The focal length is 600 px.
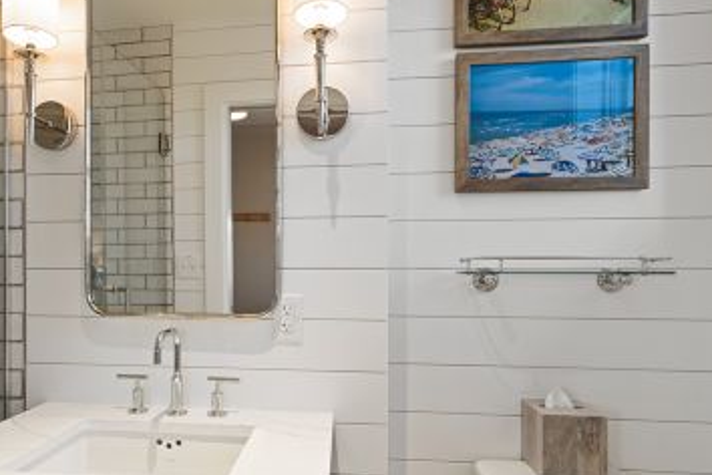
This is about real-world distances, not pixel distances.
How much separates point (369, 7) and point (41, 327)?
1315 millimetres

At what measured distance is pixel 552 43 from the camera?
1779 millimetres

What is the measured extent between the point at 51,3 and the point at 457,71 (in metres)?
1.16

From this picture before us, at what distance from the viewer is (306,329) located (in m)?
1.63

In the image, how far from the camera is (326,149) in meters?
1.66

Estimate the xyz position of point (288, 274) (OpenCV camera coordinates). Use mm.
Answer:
(-192, 105, 1639)

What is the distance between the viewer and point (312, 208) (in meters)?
1.65

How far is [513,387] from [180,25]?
139cm

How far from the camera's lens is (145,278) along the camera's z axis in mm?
1644

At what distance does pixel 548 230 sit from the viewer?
1759 mm

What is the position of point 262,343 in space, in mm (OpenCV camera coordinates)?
(-265, 296, 1629)

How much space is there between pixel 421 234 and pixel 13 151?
1266mm

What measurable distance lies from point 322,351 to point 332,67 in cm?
78

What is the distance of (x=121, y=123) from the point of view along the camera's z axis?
5.52ft

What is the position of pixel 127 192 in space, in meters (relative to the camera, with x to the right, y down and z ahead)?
(-0.67, -0.13, 1.67)

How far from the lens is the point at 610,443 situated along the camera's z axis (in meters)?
1.73

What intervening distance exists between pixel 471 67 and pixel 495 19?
0.15 m

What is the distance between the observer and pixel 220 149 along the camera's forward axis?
5.39 ft
